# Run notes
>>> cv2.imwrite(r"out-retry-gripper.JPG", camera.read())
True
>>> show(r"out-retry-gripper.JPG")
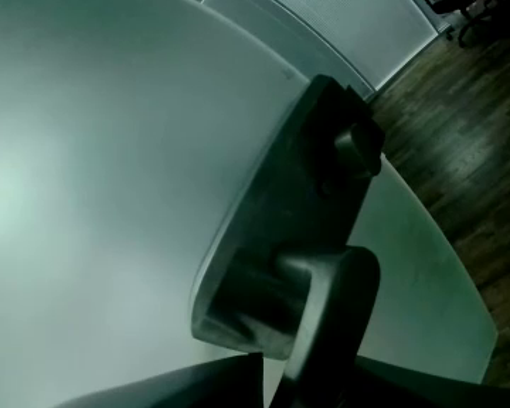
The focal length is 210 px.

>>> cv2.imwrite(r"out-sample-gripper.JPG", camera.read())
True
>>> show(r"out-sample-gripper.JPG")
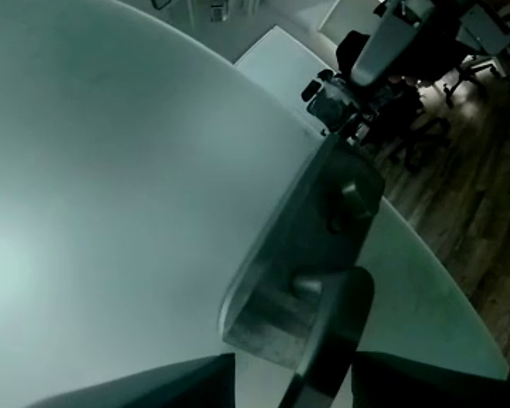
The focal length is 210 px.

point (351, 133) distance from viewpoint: 2.62 m
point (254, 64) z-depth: 3.13 m
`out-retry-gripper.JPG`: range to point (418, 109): 1.53 m
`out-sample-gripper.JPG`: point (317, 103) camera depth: 2.81 m
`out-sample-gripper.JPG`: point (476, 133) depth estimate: 1.08 m
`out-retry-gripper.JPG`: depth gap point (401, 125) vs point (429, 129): 0.33 m
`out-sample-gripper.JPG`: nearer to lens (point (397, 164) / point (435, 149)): point (435, 149)
